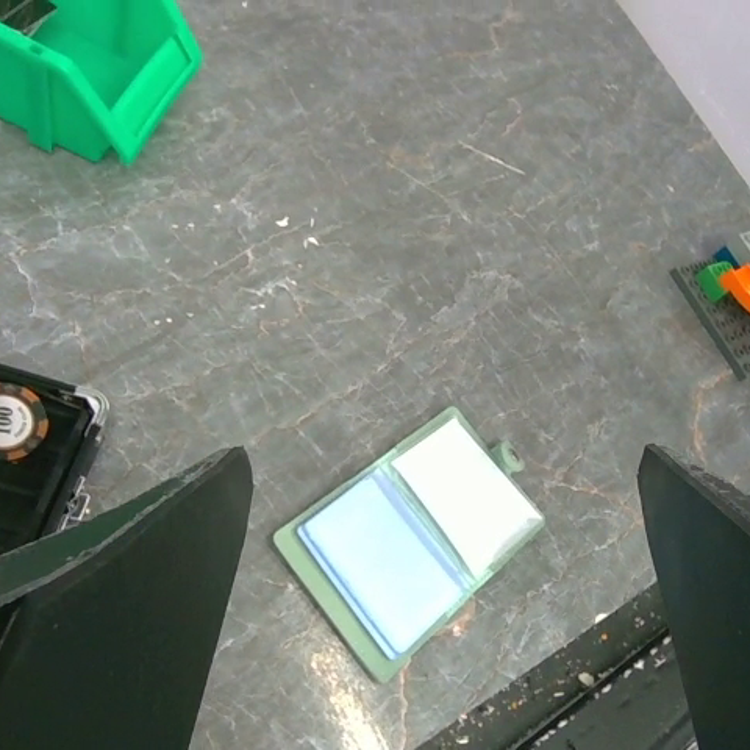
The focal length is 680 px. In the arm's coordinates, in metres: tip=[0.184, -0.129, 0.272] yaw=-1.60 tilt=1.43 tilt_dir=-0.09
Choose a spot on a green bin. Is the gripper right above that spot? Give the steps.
Green bin: pixel (80, 82)
Going straight down, the gripper lands at: (246, 647)
Offset right in the picture ≈ -0.150 m
Offset up in the picture ≈ 0.283 m
Picture right, in the arm's axes = (cos(yaw), sin(yaw)) = (cos(-1.60), sin(-1.60)) = (-0.029, -1.000)
Picture up, in the arm's axes = (-sin(yaw), cos(yaw)) = (1.000, -0.029)
Move = offset right × picture right + offset up × picture up = -0.150 × (-0.029, -1.000) + 0.283 × (1.000, -0.029) = (0.287, 0.142) m
New position = tip + move = (0.184, -0.129) + (0.287, 0.142) = (0.471, 0.013) m
Length of the move = √(0.287² + 0.142²) = 0.320 m
Lined up (within 0.02 m)? 0.320 ≥ 0.02, so no
